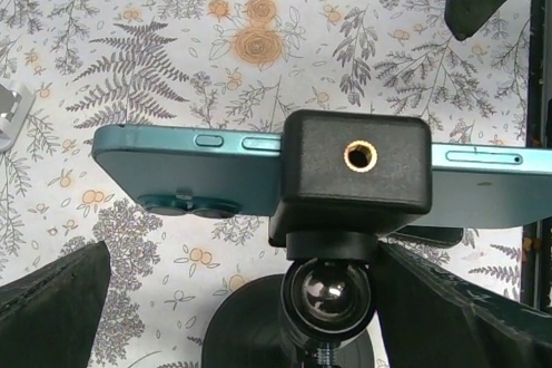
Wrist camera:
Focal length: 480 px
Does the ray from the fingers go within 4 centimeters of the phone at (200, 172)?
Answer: yes
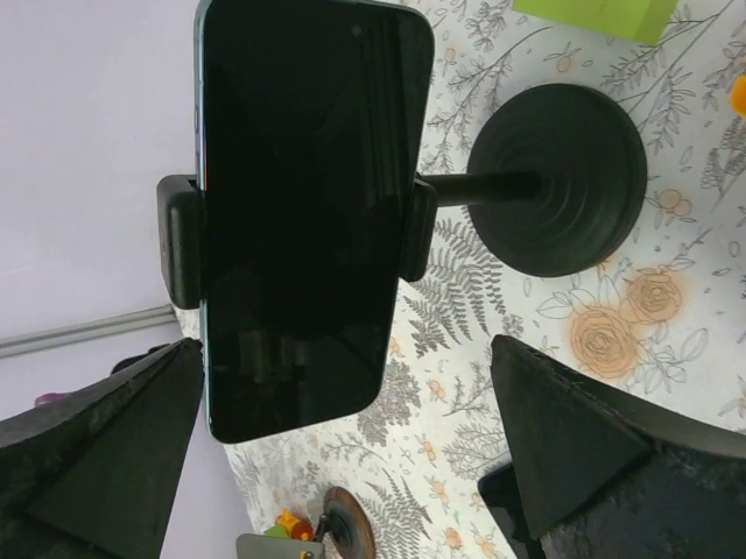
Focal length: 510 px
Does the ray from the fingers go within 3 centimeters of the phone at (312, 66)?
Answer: no
